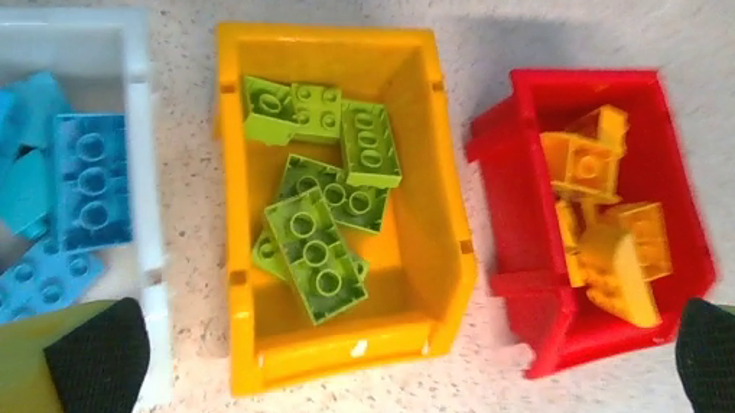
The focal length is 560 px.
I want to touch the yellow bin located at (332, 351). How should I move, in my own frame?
40 millimeters to the left, 158 millimeters down, 133 millimeters forward.
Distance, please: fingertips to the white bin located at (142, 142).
Around 193 millimeters.
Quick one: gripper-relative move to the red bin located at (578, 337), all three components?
99 millimeters to the right, 189 millimeters down, 173 millimeters forward.
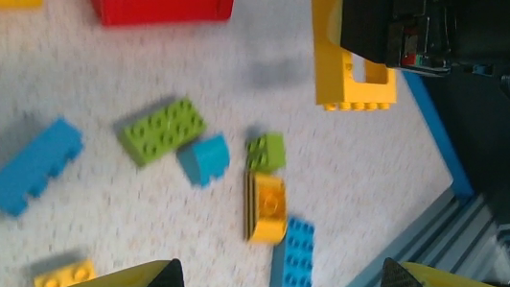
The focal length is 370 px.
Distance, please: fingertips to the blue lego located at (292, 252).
Around 242 millimeters.
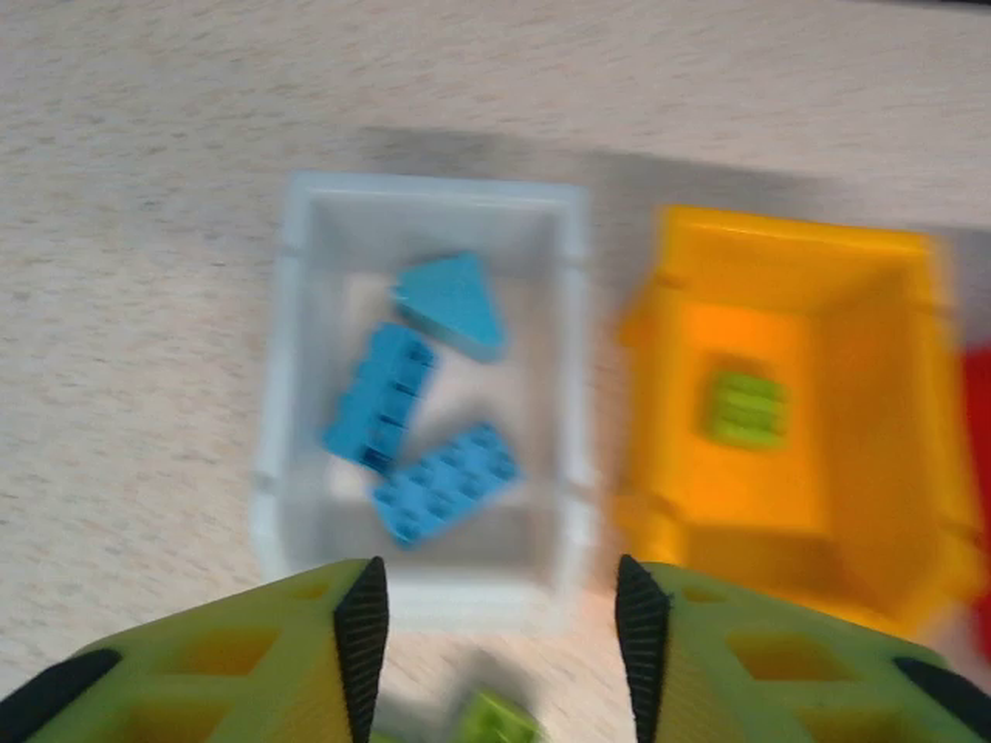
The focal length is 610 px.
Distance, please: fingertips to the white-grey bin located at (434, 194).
Around 185 millimeters.
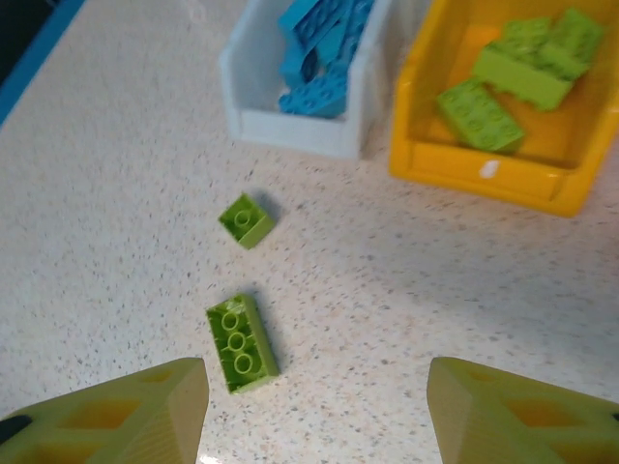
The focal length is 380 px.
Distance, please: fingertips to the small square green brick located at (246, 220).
Around 229 millimeters.
